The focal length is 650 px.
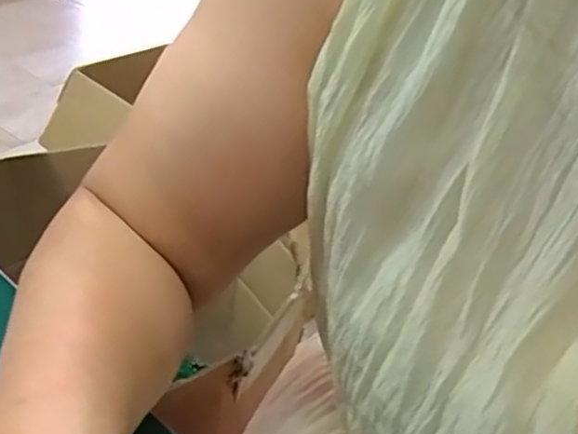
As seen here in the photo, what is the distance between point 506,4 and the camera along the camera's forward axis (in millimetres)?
168

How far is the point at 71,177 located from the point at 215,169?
2.143ft

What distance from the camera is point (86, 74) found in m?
1.457

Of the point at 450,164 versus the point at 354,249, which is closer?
the point at 450,164

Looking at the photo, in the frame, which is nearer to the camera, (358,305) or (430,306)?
(430,306)

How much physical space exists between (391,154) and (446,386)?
6.8cm

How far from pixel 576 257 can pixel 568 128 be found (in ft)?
0.097

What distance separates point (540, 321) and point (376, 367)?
0.065 metres

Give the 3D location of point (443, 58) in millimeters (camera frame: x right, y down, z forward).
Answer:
(38, -40, 178)

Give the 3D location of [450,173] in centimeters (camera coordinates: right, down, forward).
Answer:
(4.2, -1.1, 18.6)

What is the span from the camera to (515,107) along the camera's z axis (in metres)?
0.168

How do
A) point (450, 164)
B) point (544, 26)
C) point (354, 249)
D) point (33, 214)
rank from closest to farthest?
point (544, 26) < point (450, 164) < point (354, 249) < point (33, 214)

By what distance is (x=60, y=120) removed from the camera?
57.28 inches

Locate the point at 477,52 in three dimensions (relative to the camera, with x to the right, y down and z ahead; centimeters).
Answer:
(4.6, -4.0, 17.5)

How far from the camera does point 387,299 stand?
0.683 ft

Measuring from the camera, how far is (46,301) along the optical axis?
0.232m

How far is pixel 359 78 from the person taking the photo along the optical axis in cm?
19.9

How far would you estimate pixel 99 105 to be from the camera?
147.3cm

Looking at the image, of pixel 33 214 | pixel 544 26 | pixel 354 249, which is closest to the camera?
pixel 544 26

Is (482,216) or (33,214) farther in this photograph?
(33,214)

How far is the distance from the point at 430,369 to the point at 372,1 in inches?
4.13

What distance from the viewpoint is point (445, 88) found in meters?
0.182
